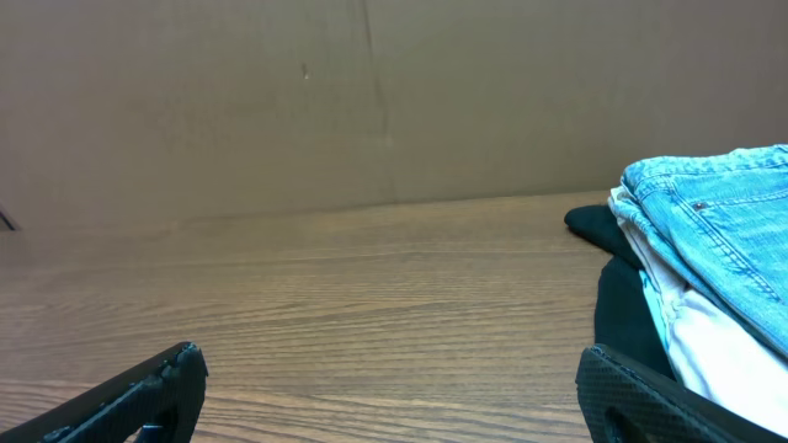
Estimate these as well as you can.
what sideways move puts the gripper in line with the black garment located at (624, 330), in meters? Right: 0.190m
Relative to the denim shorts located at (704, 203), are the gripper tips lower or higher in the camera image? Lower
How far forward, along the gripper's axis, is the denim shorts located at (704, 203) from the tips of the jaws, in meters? About 0.261m
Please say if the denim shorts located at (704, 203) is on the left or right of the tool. Right
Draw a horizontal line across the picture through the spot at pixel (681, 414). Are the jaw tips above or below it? Above
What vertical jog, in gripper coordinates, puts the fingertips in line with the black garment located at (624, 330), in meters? Down: 0.145m
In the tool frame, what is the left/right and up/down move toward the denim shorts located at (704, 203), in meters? Right: 0.282m; down: 0.064m
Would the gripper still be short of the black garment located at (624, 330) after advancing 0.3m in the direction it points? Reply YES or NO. NO
